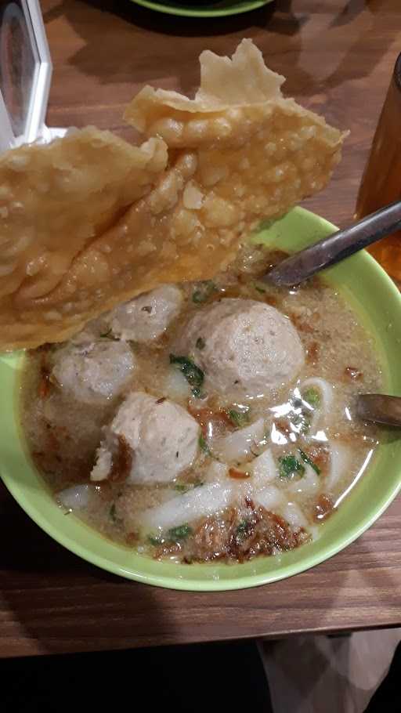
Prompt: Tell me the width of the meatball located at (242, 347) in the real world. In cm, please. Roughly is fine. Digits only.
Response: 5

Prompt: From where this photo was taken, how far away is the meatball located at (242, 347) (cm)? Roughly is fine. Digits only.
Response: 37

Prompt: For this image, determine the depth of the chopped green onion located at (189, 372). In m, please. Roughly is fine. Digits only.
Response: 0.39

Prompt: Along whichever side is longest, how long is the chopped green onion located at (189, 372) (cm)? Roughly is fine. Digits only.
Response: 2

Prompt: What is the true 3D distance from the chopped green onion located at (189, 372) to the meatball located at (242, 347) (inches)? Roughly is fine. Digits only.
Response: 1

